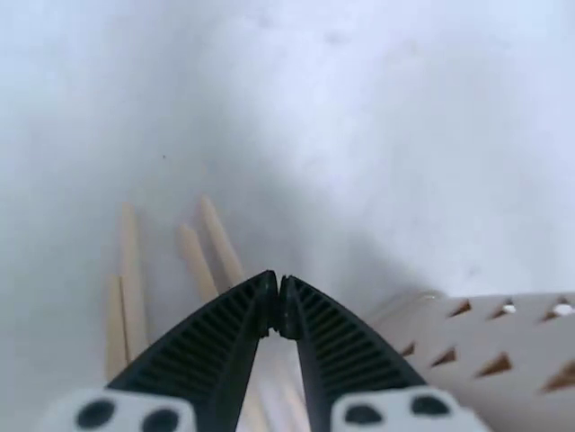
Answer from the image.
Say which is more distant from the camera: the spot at pixel (529, 229) or the spot at pixel (161, 275).
the spot at pixel (529, 229)
depth of the spot at pixel (75, 108)
I need it in cm.
about 12.6 centimeters
From the spot at pixel (21, 378), how far is the spot at pixel (529, 229)? I need it in cm.
about 20.8 centimeters
How far away does the spot at pixel (352, 82) sit from the point where this was shot? I need it in cm.
about 16.5 centimeters
What's the range from the camera to the spot at pixel (21, 378)? I need it in cm.
about 11.2 centimeters
Along the viewing direction, how far away is the spot at pixel (41, 337)? I need it in cm.
about 11.6 centimeters
So how far is the spot at pixel (41, 337) from the spot at pixel (75, 108)? I need it in cm.
about 6.9 centimeters
